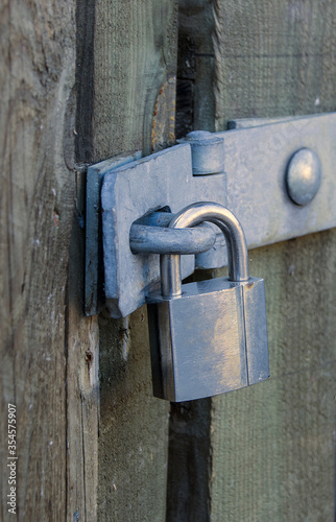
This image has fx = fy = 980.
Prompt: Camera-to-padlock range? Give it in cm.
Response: 39.8

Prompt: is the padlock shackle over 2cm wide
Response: Yes

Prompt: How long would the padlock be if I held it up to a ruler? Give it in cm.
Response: 7.8

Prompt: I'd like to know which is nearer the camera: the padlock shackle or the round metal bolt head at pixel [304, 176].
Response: padlock shackle

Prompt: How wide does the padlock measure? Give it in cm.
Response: 4.8

